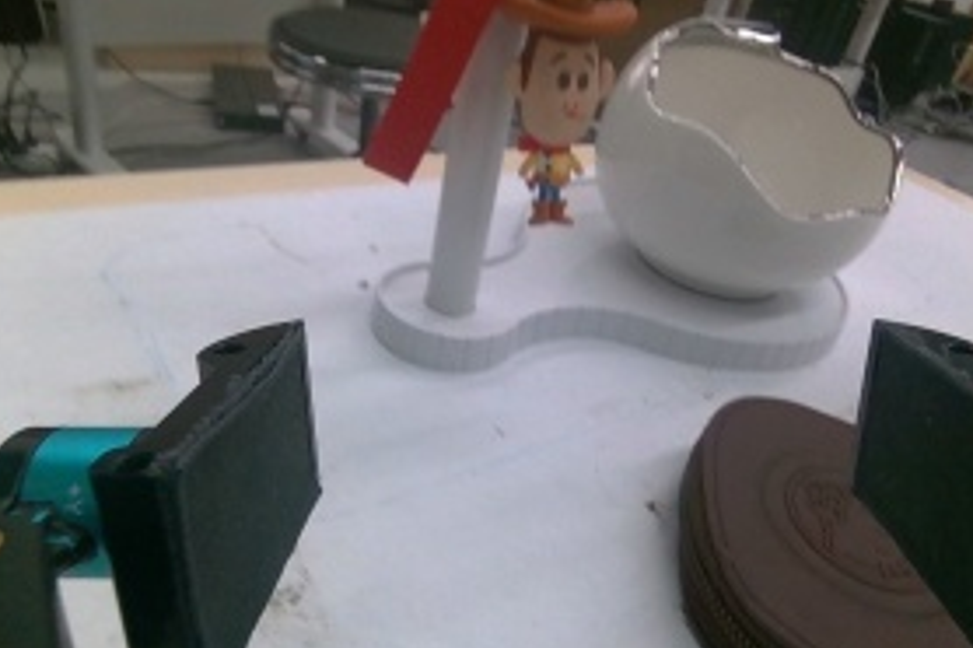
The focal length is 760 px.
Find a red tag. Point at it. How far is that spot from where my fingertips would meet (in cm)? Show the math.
Where the fingertips would meet: pixel (583, 410), depth ≈ 11.4 cm
Red tag: pixel (428, 99), depth ≈ 22.9 cm
Ahead = object depth − fingertip depth = 22.9 − 11.4 = 11.5 cm
Right of the fingertips ≈ -3.7 cm
Down from the fingertips ≈ -8.6 cm
Straight-line distance = √(ahead² + right² + down²) = √(11.5² + (-3.7)² + (-8.6)²) = 14.8 cm
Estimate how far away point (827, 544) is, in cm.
21.1
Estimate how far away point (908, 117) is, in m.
3.56
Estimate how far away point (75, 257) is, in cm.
30.0
